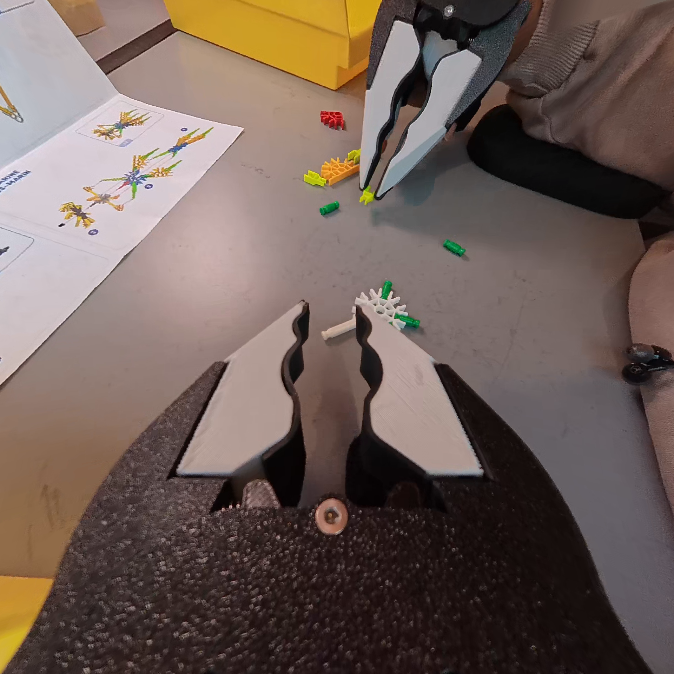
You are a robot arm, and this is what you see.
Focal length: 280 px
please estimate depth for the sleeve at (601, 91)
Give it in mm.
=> 238 mm, roughly.
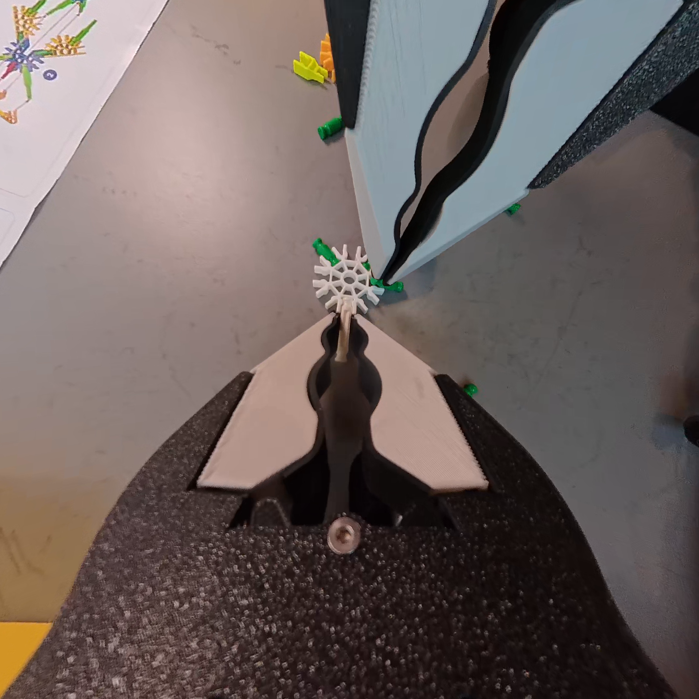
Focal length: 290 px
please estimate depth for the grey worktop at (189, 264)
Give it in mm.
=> 152 mm, roughly.
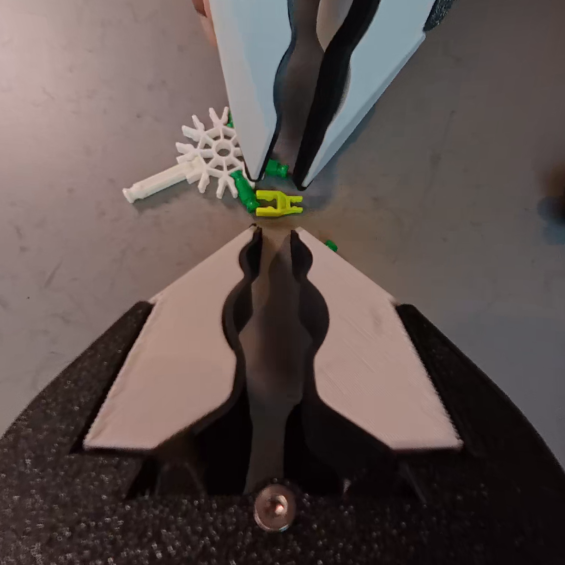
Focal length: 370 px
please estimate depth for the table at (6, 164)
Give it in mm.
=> 147 mm, roughly.
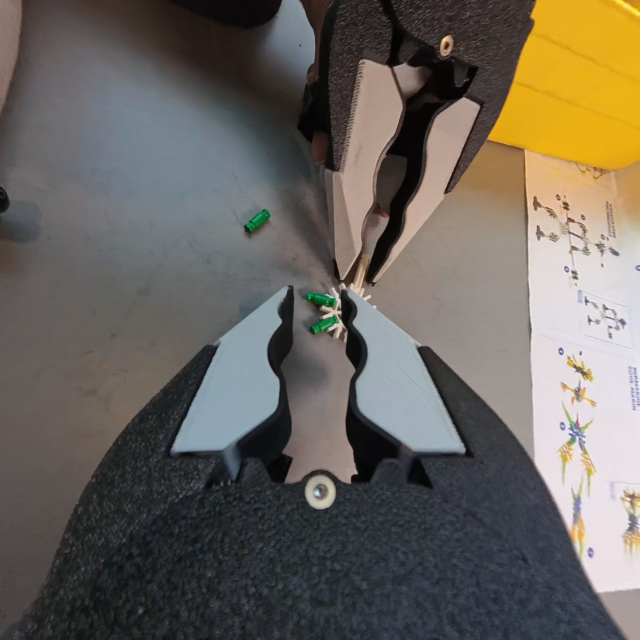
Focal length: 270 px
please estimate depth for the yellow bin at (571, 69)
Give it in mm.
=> 184 mm, roughly.
